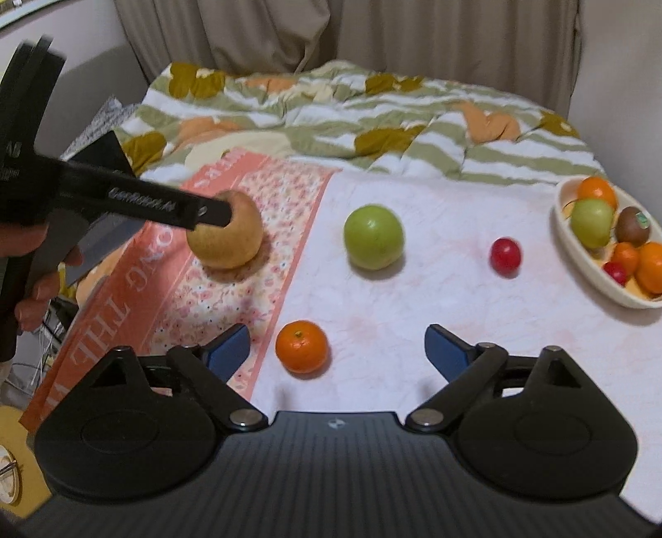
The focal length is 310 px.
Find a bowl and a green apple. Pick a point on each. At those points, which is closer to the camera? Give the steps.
Bowl: pixel (589, 266), depth ≈ 21.3 cm
Green apple: pixel (373, 232), depth ≈ 24.2 cm
Compare the depths: 21.3 < 24.2
Closer to the camera: bowl
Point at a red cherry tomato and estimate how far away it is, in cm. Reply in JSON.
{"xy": [504, 255], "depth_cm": 24.5}
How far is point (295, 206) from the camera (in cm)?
33.3
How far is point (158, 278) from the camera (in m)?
0.28
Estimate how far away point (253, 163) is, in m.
0.42
